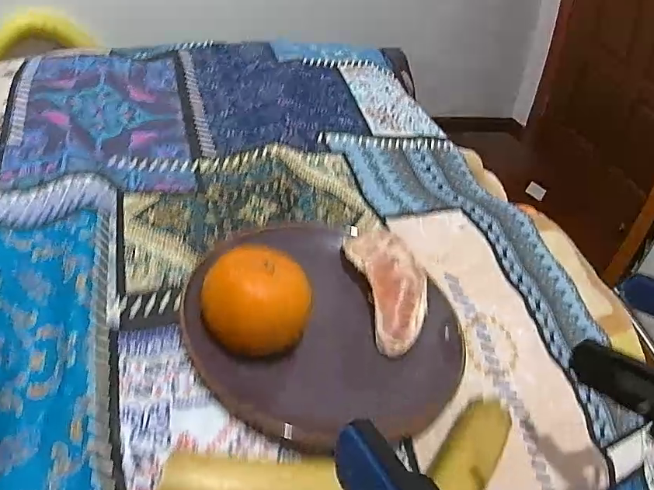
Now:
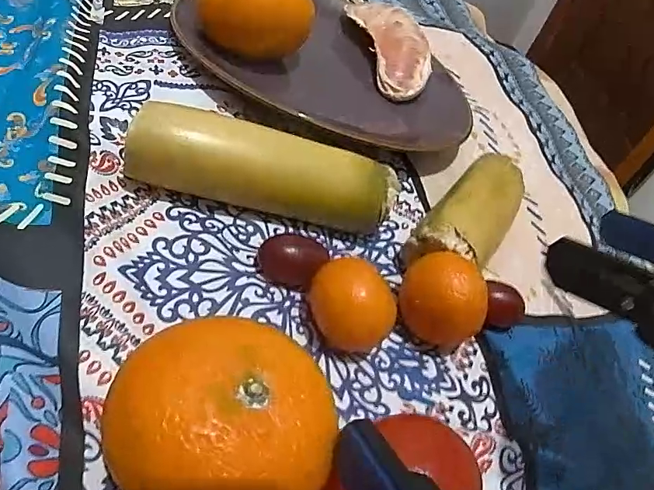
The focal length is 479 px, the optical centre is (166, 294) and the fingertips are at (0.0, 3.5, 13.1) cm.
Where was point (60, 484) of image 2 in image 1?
out of view
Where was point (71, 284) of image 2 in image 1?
out of view
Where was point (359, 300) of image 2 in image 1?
out of view
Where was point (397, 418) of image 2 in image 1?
out of view
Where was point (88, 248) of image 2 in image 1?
out of view
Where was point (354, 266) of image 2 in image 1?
out of view
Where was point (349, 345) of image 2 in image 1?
out of view
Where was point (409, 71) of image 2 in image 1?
[405, 319]
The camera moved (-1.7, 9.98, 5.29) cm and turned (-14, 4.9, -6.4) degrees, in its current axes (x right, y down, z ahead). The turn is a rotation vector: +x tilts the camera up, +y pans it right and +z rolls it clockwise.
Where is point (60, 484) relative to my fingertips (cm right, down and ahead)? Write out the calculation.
In image 1: out of view, so can't triangulate
Estimated depth ≈ 12.2 cm
Right of the camera ≈ -2.9 cm
Down from the camera ≈ 5.2 cm
Offset = (right, down, depth) − fingertips = (-2.9, 5.2, 12.2) − (0.0, 3.5, 13.1) = (-2.9, 1.7, -0.9) cm
Between the fingers? maybe
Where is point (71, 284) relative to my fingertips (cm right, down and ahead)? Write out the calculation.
In image 1: out of view, so can't triangulate
Estimated depth ≈ 16.7 cm
Right of the camera = (x − centre x) × depth ÷ focal length = (71 − 166) × 16.7 ÷ 479 = -3.3 cm
Down from the camera = (y − centre y) × depth ÷ focal length = (284 − 294) × 16.7 ÷ 479 = -0.3 cm
Offset = (right, down, depth) − fingertips = (-3.3, -0.3, 16.7) − (0.0, 3.5, 13.1) = (-3.3, -3.8, 3.6) cm
Between the fingers? no
